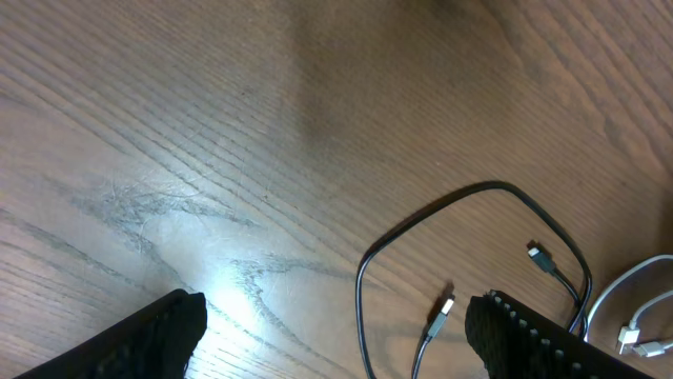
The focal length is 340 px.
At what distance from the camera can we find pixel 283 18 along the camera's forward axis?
0.201 meters

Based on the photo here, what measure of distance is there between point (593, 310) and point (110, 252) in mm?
376

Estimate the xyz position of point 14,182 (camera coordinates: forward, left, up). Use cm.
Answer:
(20.2, 19.4, 0.4)

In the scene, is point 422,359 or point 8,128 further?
point 422,359

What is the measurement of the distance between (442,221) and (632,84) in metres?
0.168

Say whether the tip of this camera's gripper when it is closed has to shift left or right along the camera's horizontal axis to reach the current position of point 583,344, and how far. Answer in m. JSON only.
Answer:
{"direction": "right", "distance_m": 0.048}

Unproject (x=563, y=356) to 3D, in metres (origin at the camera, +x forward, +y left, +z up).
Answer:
(0.062, -0.041, -0.031)

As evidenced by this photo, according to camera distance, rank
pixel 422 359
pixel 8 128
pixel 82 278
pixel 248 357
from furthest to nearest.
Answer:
pixel 422 359 > pixel 248 357 > pixel 82 278 > pixel 8 128

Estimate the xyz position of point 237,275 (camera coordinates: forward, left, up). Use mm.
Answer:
(237, 71, -59)

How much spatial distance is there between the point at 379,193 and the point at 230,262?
0.369 ft

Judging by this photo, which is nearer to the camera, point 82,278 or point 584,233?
point 82,278

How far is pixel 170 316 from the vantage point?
82 millimetres

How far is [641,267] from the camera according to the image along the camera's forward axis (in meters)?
0.286

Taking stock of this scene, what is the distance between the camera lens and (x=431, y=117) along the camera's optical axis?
228 mm

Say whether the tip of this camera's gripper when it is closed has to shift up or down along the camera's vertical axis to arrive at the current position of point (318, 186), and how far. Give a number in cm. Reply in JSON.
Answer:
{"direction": "up", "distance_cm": 3.6}

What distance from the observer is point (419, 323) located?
268mm

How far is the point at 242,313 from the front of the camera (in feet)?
0.803

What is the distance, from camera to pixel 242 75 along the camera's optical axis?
205 millimetres

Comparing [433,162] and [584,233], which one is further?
[584,233]

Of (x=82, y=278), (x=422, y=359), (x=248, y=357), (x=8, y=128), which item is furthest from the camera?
(x=422, y=359)

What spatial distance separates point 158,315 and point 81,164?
178 millimetres

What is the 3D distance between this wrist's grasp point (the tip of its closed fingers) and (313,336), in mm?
181

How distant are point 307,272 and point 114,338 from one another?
0.182 m

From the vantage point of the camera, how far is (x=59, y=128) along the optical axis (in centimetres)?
19.9

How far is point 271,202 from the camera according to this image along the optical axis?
0.228 metres

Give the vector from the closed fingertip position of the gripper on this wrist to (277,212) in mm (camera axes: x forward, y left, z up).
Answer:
(134, 41, 19)
